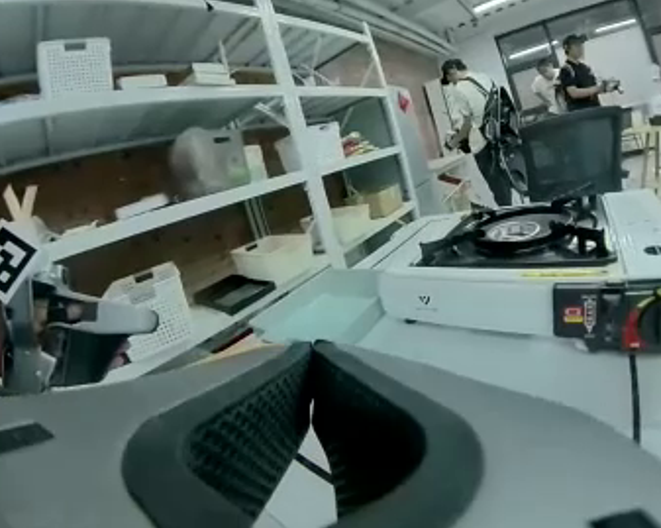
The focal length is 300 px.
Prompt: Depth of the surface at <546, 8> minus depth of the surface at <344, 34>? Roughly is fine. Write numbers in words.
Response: one hundred seventy-one centimetres

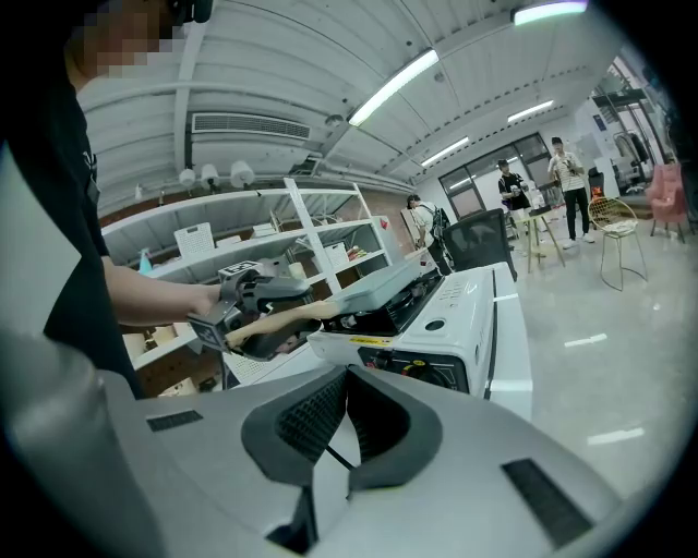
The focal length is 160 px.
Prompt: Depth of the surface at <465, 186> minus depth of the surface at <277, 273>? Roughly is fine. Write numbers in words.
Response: two hundred eighty-eight centimetres

